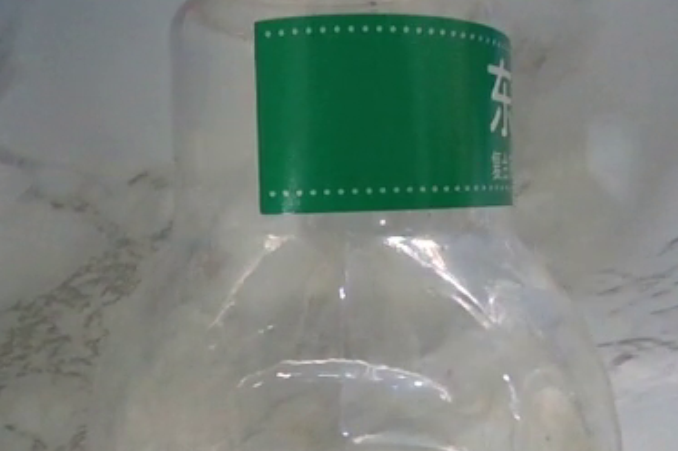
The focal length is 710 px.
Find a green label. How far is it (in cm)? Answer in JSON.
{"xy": [386, 108], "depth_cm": 7.8}
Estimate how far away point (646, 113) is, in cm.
13.6
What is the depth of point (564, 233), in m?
0.139
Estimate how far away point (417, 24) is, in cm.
7.9
